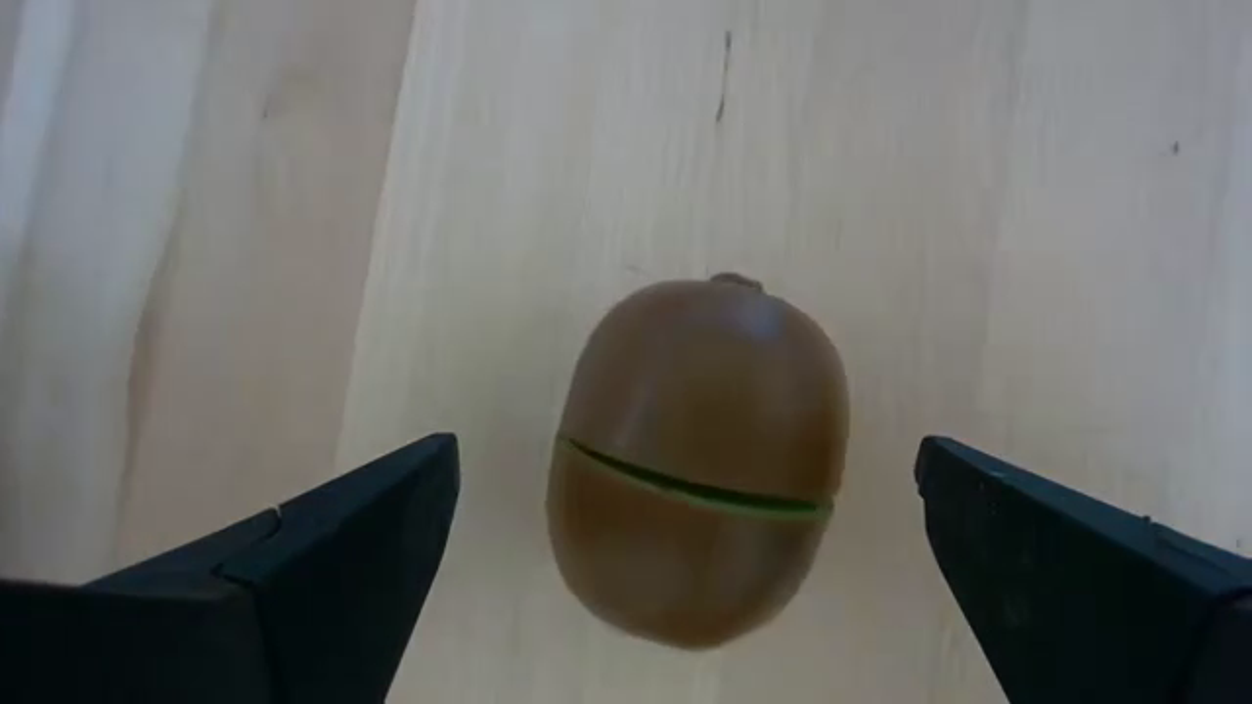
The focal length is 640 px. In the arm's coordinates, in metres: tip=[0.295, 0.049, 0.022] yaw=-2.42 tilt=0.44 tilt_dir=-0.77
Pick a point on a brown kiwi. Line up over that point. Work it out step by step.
Brown kiwi: pixel (697, 470)
Where the gripper would land: (690, 468)
Offset right in the picture ~ 0.001 m
Offset up in the picture ~ 0.001 m
Picture right, in the arm's axes = (cos(yaw), sin(yaw)) = (cos(-2.42), sin(-2.42)) = (-0.751, -0.661)
Picture up, in the arm's axes = (-sin(yaw), cos(yaw)) = (0.661, -0.751)
Move = offset right * picture right + offset up * picture up = 0.001 * (-0.751, -0.661) + 0.001 * (0.661, -0.751) = (0.000, -0.001) m
Goal = tip + move = (0.295, 0.049) + (0.000, -0.001) = (0.295, 0.048) m
Length of the move = sqrt(0.000**2 + (-0.001)**2) = 0.001 m
Lined up already (within 0.02 m)? 0.001 < 0.02, so yes
